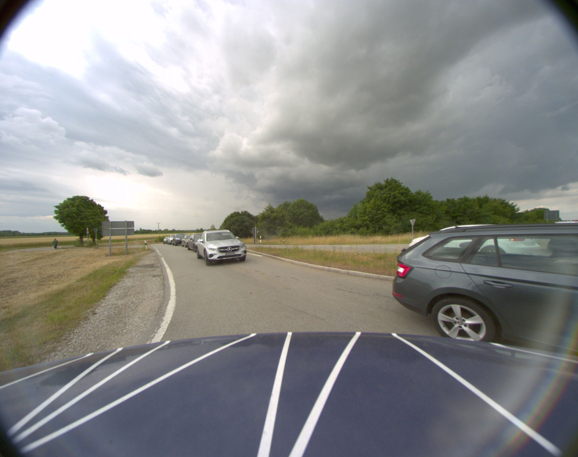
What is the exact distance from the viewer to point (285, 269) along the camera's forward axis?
8.18m

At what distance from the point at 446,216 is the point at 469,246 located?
131ft

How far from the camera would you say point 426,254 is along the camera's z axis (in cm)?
284

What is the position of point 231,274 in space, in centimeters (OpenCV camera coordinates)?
(-228, 170, 795)

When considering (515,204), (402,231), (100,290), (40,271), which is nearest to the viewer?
(100,290)

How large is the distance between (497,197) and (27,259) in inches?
2673

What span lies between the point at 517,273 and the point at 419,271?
1787mm

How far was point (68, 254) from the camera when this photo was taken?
20.3 meters

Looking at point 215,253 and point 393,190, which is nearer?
point 215,253

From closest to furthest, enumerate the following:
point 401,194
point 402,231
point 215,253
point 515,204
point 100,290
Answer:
point 100,290 → point 215,253 → point 402,231 → point 401,194 → point 515,204

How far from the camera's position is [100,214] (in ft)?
114

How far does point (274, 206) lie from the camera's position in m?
35.9

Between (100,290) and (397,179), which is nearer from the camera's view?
(100,290)

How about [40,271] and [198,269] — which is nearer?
[198,269]

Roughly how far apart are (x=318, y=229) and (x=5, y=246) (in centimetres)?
5099

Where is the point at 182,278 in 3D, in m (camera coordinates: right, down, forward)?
(-4.04, 1.79, 7.59)

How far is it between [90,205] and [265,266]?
4121cm

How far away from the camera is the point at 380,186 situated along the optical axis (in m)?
35.1

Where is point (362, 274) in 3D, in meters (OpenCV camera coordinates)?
(2.22, 1.33, 6.20)

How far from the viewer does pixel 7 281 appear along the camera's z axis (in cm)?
840

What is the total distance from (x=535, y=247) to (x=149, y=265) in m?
13.7

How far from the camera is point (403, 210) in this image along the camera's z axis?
31806mm

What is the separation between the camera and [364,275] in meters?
6.16
